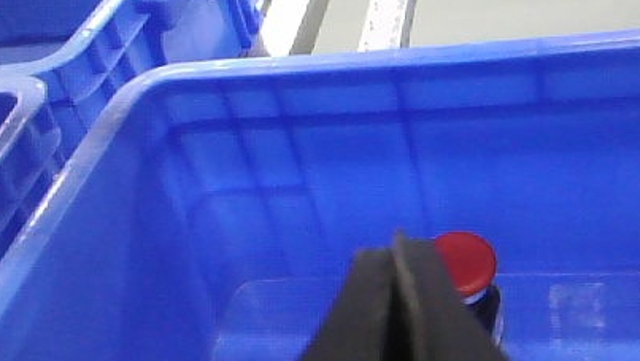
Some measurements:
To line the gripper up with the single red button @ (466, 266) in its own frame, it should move 0.037m to the right and 0.143m down.
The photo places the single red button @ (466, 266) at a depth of 0.381m.
